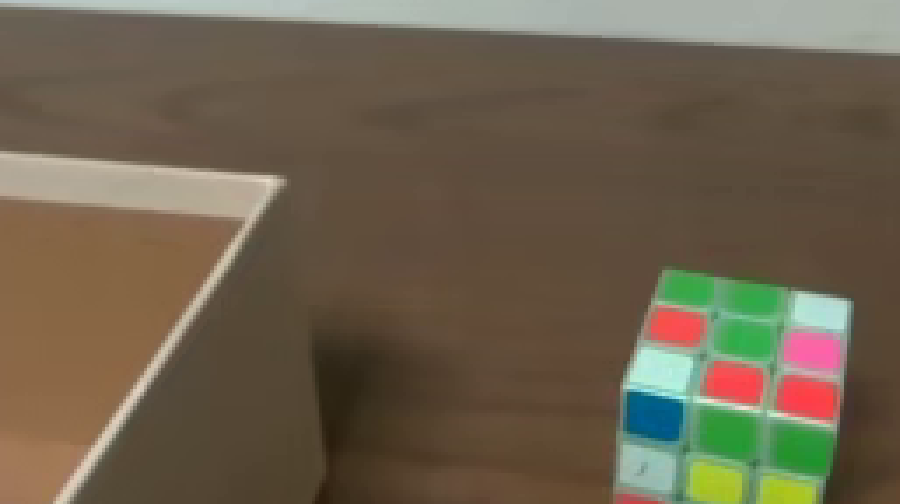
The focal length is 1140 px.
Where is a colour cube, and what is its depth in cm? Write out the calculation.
Location: (730, 397)
Edges: (620, 398), (834, 438)
Apparent size = sqrt((834 - 620)^2 + (438 - 398)^2) = 218 px
Physical size: about 5.4 cm
Distance from the camera = focal length * physical size / apparent size = 1140 * 5.4 / 218 = 28.2 cm
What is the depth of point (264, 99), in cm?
55.3
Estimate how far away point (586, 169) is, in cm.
49.9
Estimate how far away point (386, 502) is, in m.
0.33
